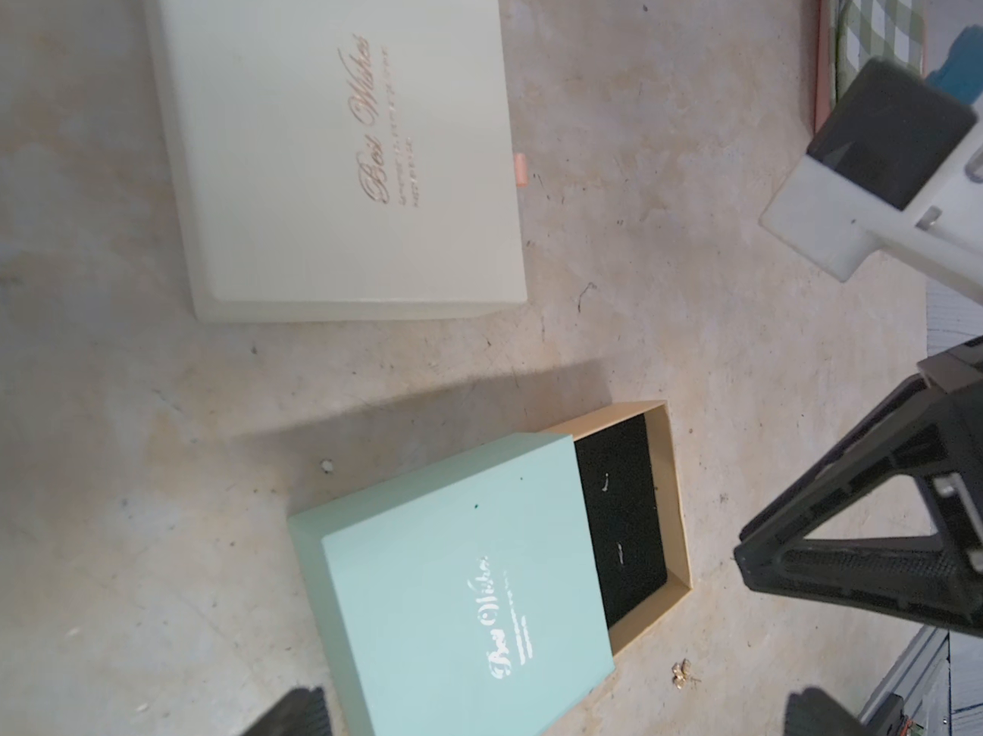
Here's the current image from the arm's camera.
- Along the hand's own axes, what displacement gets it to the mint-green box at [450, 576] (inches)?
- 1.1 inches left / 0.8 inches down / 2.1 inches forward
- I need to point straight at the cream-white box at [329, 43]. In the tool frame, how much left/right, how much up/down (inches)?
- 2.2 inches left / 4.3 inches up
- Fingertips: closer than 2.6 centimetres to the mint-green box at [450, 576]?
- no
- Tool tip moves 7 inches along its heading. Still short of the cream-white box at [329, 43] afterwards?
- no
